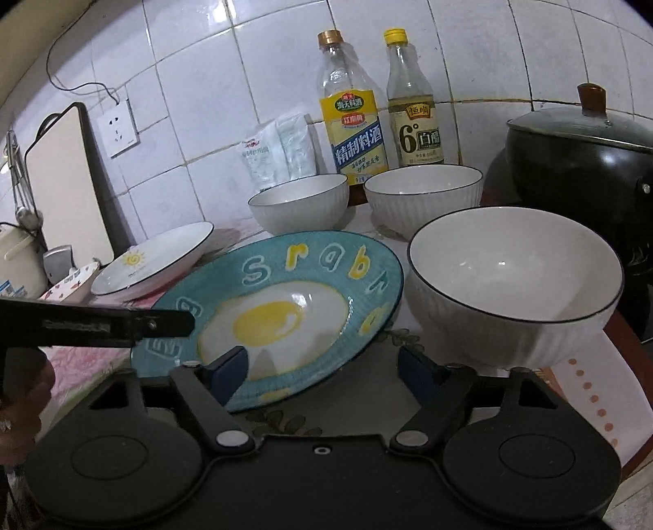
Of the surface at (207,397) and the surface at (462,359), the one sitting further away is the surface at (462,359).
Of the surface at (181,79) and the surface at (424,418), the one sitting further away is the surface at (181,79).
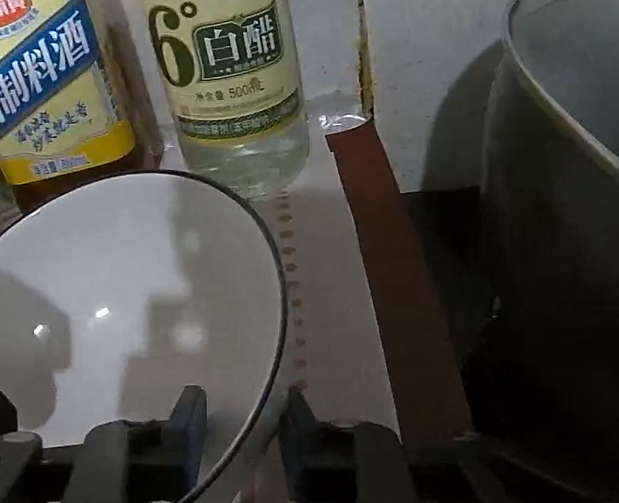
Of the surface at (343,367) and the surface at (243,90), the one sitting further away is the surface at (243,90).
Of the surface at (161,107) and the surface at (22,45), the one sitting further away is the surface at (161,107).
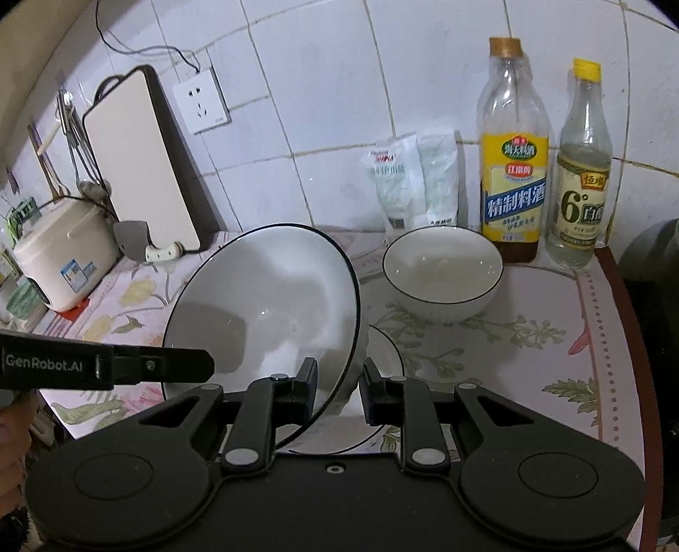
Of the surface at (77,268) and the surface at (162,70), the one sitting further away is the surface at (77,268).
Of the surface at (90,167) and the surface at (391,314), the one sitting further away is the surface at (90,167).
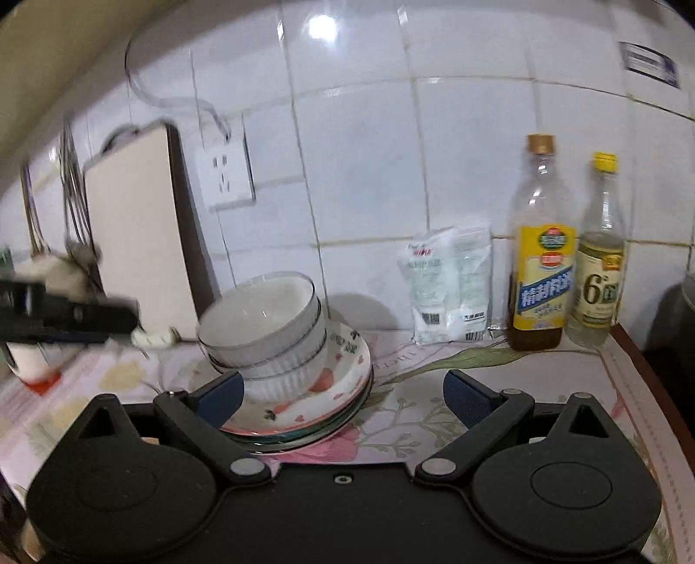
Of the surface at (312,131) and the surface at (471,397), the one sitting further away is the surface at (312,131).
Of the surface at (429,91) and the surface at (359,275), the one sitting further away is the surface at (359,275).
